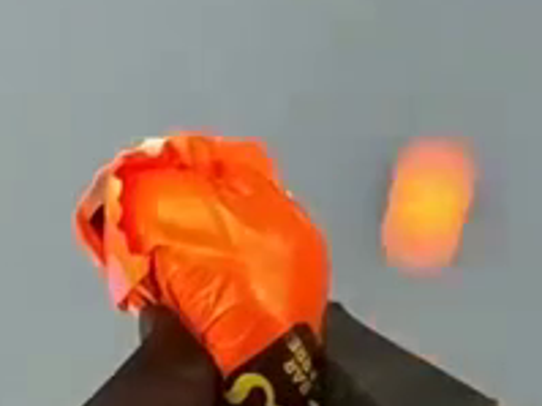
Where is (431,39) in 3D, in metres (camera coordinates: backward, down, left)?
(-0.156, -0.028, -0.027)

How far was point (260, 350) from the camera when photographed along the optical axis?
8.9 cm

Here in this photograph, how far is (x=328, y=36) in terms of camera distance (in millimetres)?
156

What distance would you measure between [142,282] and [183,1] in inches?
3.07

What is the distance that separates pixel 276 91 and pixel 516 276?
55 millimetres

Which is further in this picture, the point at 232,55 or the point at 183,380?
the point at 232,55

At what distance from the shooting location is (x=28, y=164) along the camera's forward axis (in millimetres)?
163

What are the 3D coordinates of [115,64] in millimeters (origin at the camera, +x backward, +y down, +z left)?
(-158, -25, 29)

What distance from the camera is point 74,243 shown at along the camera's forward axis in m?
0.166

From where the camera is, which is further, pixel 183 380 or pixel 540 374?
pixel 540 374

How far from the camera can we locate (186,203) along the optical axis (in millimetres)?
91

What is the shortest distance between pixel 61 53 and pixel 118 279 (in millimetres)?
77

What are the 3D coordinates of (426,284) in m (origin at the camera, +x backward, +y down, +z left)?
(-0.166, 0.015, -0.028)

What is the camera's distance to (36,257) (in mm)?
167

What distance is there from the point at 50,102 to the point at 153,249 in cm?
7.9

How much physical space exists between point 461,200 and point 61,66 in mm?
76

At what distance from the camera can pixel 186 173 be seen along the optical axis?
0.092 meters

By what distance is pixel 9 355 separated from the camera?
0.172 metres

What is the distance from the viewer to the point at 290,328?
0.295ft
